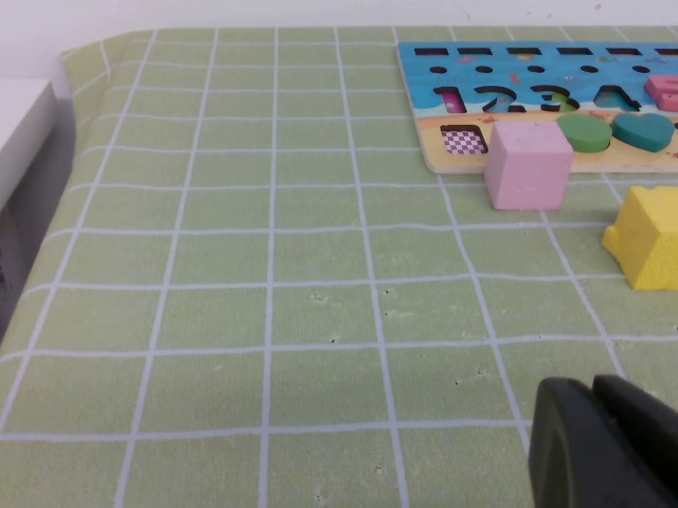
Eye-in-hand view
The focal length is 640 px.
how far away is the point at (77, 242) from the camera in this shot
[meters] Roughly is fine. about 0.36 m
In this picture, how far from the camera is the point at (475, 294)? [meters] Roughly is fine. about 0.33 m
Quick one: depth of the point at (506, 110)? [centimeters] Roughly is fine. about 48 cm
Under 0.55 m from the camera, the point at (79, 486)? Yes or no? yes
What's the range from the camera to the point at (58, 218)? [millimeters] about 377 mm
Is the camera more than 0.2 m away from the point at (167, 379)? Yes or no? yes
